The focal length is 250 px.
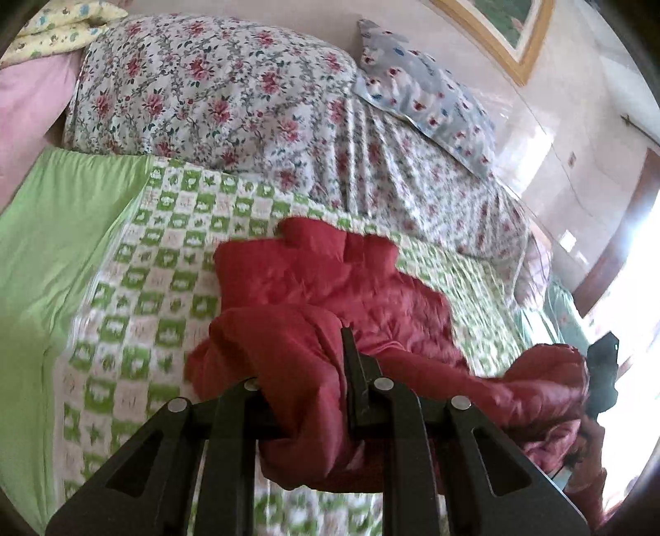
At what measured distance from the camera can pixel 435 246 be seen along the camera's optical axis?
0.739 metres

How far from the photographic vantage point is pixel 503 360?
50.6cm

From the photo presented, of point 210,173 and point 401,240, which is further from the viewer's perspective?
point 401,240

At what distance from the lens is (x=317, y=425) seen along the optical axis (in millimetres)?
69

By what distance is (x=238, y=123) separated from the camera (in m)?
0.411

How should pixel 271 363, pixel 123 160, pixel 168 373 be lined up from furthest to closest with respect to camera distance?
pixel 123 160 → pixel 168 373 → pixel 271 363

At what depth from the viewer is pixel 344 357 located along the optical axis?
95 mm

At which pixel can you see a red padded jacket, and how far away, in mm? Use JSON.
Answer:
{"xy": [330, 280], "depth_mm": 351}

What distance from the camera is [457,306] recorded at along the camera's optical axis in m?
0.603

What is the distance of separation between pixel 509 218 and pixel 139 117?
117.7 cm

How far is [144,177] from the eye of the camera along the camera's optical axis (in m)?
0.392

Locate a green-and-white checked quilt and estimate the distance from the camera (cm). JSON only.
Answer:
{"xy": [136, 264], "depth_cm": 32.2}

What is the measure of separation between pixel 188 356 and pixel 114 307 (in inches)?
4.99

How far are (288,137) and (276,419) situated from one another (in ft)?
1.580

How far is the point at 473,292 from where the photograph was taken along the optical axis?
0.691 meters

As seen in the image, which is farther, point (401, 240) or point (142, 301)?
point (401, 240)

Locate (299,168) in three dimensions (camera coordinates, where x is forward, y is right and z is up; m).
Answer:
(0.499, -0.039, 0.211)

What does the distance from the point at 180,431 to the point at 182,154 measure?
1.728 ft

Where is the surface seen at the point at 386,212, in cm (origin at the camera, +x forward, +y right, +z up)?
(64.4, 18.2, 15.1)
